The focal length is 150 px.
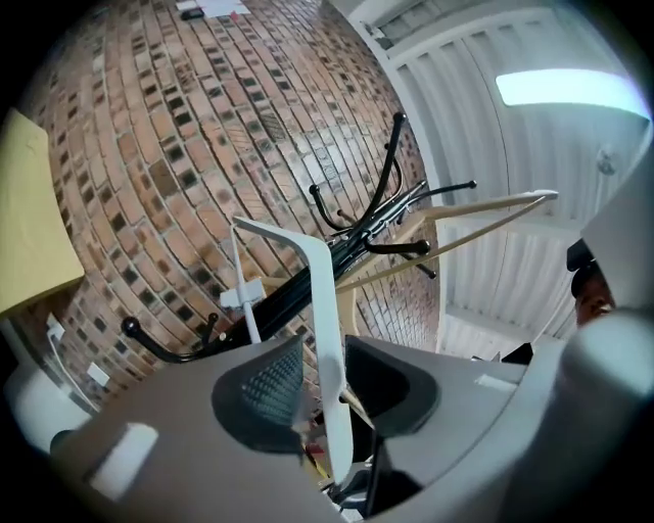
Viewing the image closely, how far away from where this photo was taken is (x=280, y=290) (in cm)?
23.3

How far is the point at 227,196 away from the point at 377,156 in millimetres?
689

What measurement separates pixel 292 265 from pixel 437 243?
133.7 cm

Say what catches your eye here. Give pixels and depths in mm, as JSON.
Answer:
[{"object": "rack", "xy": [384, 216], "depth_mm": 307}]

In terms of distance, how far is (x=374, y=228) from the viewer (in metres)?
0.286

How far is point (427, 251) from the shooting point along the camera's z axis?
0.185 metres

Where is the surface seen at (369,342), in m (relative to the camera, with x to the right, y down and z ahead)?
(0.029, 0.054, 0.093)

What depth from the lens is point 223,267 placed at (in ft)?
1.341

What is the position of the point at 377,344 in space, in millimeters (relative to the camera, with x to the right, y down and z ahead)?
(33, 53, 88)

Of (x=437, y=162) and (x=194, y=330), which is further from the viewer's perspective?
(x=437, y=162)

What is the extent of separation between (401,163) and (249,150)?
0.809 metres

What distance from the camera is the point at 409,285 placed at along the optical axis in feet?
3.348

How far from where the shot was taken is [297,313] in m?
0.241

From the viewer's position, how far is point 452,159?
100.7cm

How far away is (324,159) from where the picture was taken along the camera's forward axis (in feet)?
1.700

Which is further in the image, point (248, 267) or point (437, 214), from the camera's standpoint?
point (248, 267)

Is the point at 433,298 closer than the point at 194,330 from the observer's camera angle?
No

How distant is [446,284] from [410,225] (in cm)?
188.8
